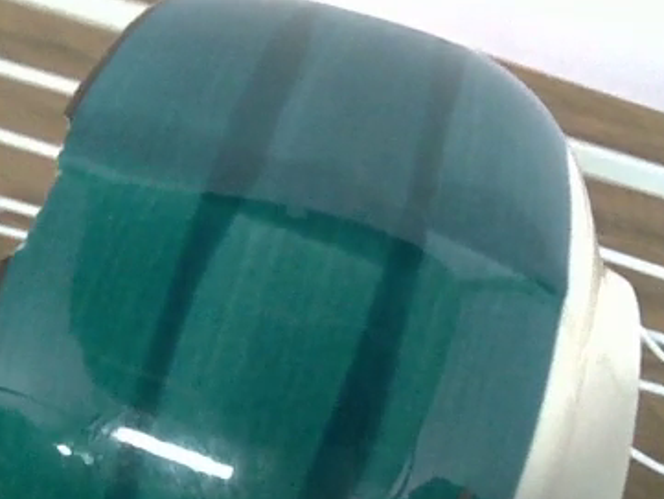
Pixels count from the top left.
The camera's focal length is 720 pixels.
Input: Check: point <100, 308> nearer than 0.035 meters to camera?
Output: no
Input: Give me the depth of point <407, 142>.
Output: about 0.072 meters
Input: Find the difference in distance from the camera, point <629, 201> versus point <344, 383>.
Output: about 0.308 meters
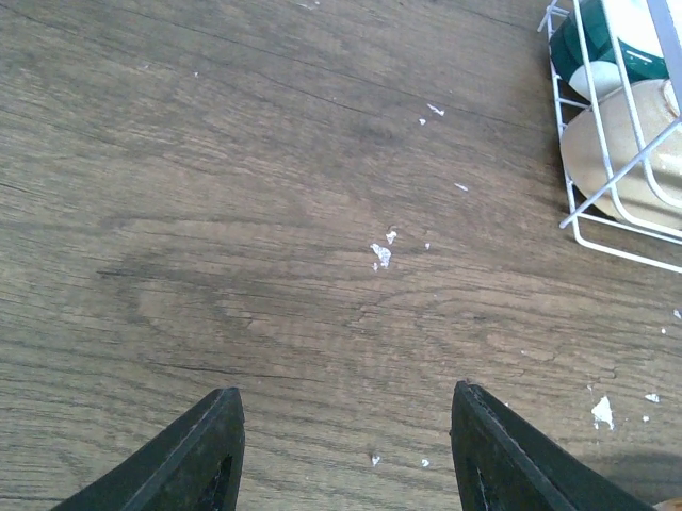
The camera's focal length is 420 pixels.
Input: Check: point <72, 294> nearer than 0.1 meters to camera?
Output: no
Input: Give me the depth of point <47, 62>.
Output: about 0.248 meters
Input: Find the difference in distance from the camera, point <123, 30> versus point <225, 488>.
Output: about 0.192 meters
